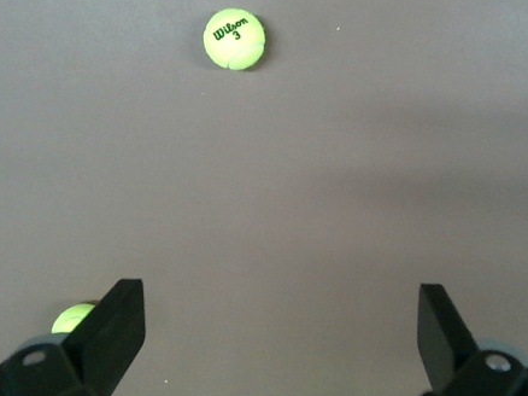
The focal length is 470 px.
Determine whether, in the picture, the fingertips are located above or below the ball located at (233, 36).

below

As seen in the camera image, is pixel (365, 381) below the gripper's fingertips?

yes

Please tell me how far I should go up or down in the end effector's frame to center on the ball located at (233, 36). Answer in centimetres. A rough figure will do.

up by 14

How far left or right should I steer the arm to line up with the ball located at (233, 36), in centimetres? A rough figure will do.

left by 7

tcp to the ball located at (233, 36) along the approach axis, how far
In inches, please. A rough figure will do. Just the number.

14

